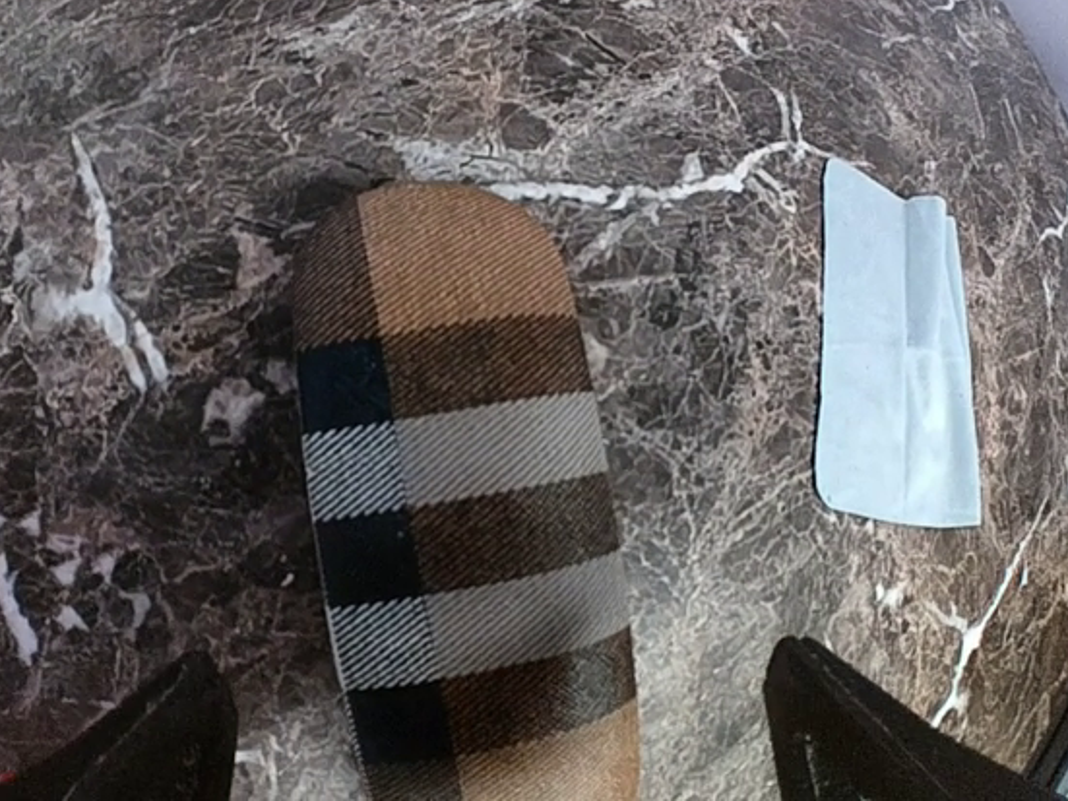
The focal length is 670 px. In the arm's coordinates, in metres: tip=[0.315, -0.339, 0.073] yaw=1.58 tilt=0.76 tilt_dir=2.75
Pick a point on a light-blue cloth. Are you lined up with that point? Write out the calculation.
Light-blue cloth: pixel (898, 437)
Spot straight below the gripper: (461, 663)
Error right in the picture ≈ 0.171 m
Error up in the picture ≈ 0.045 m
Picture right, in the arm's axes = (cos(yaw), sin(yaw)) = (cos(1.58), sin(1.58)) = (-0.009, 1.000)
Picture up, in the arm's axes = (-sin(yaw), cos(yaw)) = (-1.000, -0.009)
Move = error right · picture right + error up · picture up = 0.171 · (-0.009, 1.000) + 0.045 · (-1.000, -0.009) = (-0.047, 0.171) m
Target = tip + move = (0.315, -0.339) + (-0.047, 0.171) = (0.268, -0.168) m
Distance to move = √((-0.047)² + 0.171²) = 0.177 m
Lined up (within 0.02 m)? 0.177 ≥ 0.02, so no
